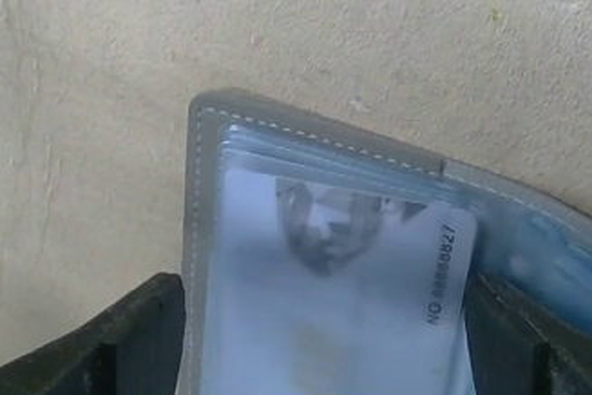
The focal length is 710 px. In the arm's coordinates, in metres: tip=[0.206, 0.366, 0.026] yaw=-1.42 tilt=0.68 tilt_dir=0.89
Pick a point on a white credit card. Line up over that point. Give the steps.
White credit card: pixel (337, 283)
Spot straight below the gripper: (343, 271)
Gap right in the image ≈ -0.001 m
Gap up in the image ≈ -0.003 m
Image right, in the arm's axes = (cos(yaw), sin(yaw)) = (cos(-1.42), sin(-1.42)) = (0.150, -0.989)
Image up, in the arm's axes = (-sin(yaw), cos(yaw)) = (0.989, 0.150)
Move = gap right * image right + gap up * image up = -0.001 * (0.150, -0.989) + (-0.003) * (0.989, 0.150) = (-0.003, 0.001) m
New position = tip + move = (0.206, 0.366) + (-0.003, 0.001) = (0.203, 0.367) m
Length of the move = sqrt((-0.003)^2 + 0.001^2) = 0.003 m
Lined up already (within 0.02 m)? 0.003 < 0.02, so yes
